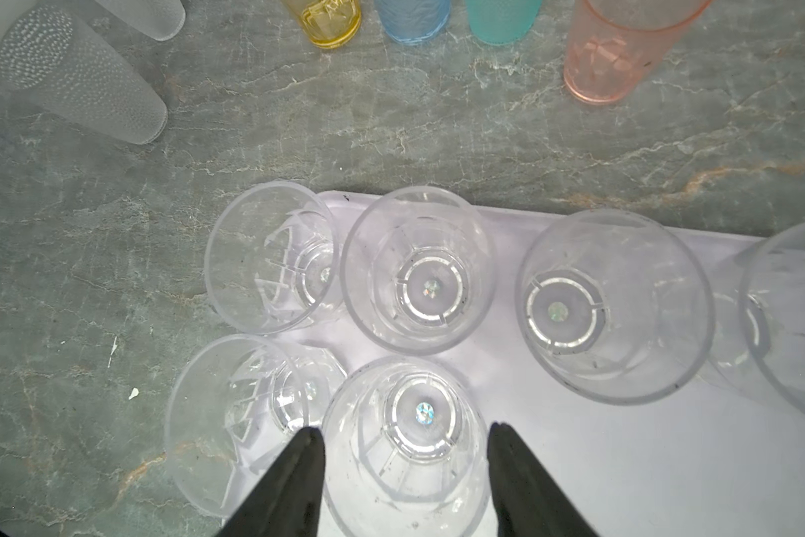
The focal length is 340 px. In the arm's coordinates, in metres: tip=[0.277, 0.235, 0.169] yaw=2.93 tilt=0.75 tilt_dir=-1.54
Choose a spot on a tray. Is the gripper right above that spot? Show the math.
Tray: pixel (692, 471)
Spot straight below the gripper: (447, 380)
Offset right in the picture ~ 0.148 m
Offset up in the picture ~ -0.048 m
Picture right, in the arm's axes = (cos(yaw), sin(yaw)) = (cos(2.93), sin(2.93)) = (-0.978, 0.210)
Picture up, in the arm's axes = (-sin(yaw), cos(yaw)) = (-0.210, -0.978)
Move = offset right * picture right + offset up * picture up = 0.148 * (-0.978, 0.210) + (-0.048) * (-0.210, -0.978) = (-0.135, 0.078) m
New position = tip + move = (0.277, 0.235) + (-0.135, 0.078) = (0.142, 0.313) m
Length of the move = sqrt((-0.135)**2 + 0.078**2) = 0.156 m
Lined up (within 0.02 m)? 0.156 >= 0.02, so no
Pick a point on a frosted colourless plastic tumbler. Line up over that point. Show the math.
Frosted colourless plastic tumbler: pixel (76, 63)
Spot straight below the gripper: (447, 380)
Offset right in the picture ~ -0.276 m
Offset up in the picture ~ 0.225 m
Picture right, in the arm's axes = (cos(yaw), sin(yaw)) = (cos(2.93), sin(2.93)) = (-0.978, 0.210)
Picture up, in the arm's axes = (-sin(yaw), cos(yaw)) = (-0.210, -0.978)
Move = offset right * picture right + offset up * picture up = -0.276 * (-0.978, 0.210) + 0.225 * (-0.210, -0.978) = (0.223, -0.278) m
New position = tip + move = (0.277, 0.235) + (0.223, -0.278) = (0.500, -0.043) m
Length of the move = sqrt(0.223**2 + (-0.278)**2) = 0.356 m
Lined up already (within 0.02 m)? 0.356 >= 0.02, so no
